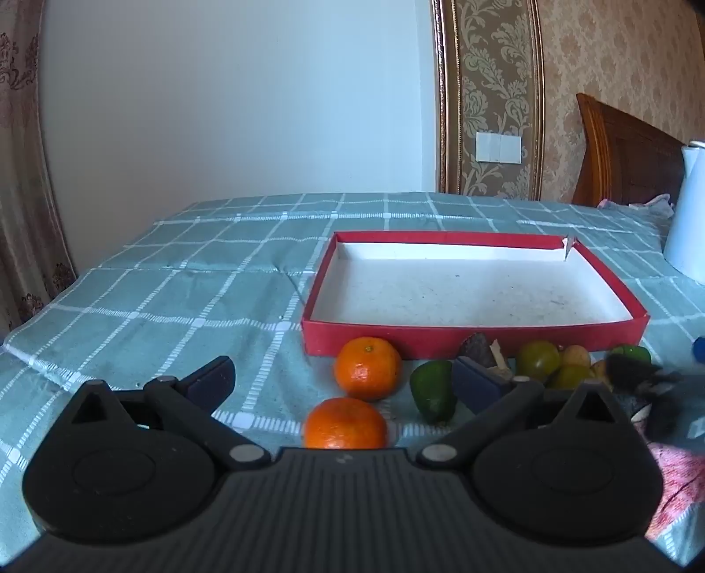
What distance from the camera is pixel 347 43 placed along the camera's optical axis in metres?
0.739

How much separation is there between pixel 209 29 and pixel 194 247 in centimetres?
69.1

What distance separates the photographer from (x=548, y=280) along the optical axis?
1.083 ft

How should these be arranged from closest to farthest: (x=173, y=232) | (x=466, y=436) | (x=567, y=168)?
(x=466, y=436)
(x=173, y=232)
(x=567, y=168)

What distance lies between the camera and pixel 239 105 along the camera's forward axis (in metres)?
0.779

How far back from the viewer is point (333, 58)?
2.483ft

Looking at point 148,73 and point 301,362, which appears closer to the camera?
point 301,362

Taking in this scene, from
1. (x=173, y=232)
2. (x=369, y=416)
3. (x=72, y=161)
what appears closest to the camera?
(x=369, y=416)

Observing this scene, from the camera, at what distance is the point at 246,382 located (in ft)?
0.738

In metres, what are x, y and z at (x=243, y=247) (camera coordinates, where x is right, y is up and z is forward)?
(-0.144, 0.048, 0.456)

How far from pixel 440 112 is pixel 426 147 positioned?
0.126 metres

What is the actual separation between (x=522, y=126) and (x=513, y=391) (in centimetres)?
103.6

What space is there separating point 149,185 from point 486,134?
3.296ft

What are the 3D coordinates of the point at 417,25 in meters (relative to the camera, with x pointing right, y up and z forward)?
(0.216, 0.745, 0.732)

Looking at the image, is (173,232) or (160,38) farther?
(160,38)

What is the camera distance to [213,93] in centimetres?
75.0

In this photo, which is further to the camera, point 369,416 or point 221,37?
point 221,37

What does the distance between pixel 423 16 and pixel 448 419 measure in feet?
3.260

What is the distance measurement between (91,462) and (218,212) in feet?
2.164

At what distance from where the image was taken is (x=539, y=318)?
271 mm

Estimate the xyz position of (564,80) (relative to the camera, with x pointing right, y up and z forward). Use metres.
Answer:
(0.790, 0.717, 0.819)

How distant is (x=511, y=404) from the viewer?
0.251 feet

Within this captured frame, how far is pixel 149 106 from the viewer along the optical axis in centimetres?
72.3
